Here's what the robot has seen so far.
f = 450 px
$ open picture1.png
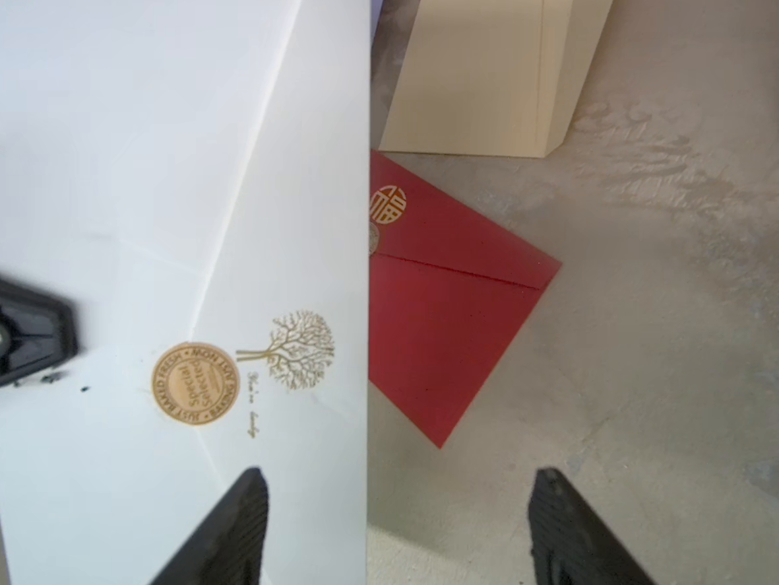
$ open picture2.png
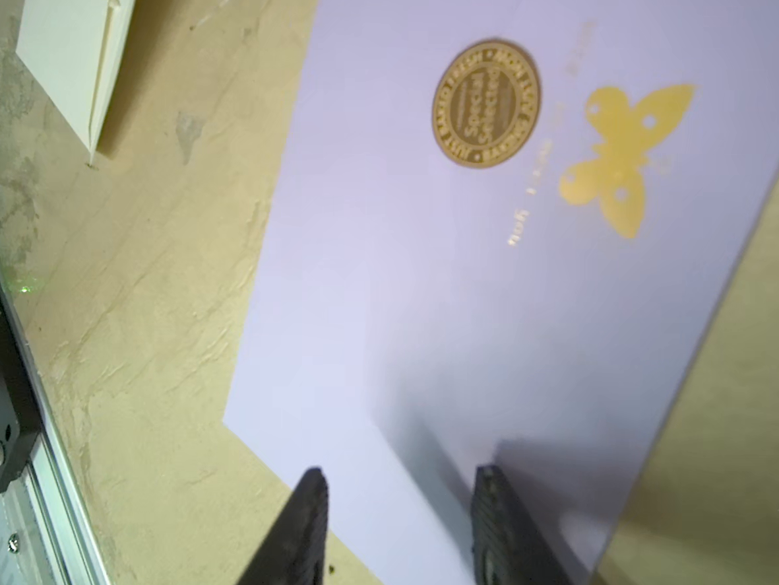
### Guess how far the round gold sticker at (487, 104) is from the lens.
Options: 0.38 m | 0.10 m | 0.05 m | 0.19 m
0.10 m

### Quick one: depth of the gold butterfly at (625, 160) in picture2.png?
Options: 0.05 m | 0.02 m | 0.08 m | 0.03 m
0.08 m

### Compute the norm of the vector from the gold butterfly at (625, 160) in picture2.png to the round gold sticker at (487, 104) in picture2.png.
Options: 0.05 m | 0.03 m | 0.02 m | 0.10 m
0.03 m

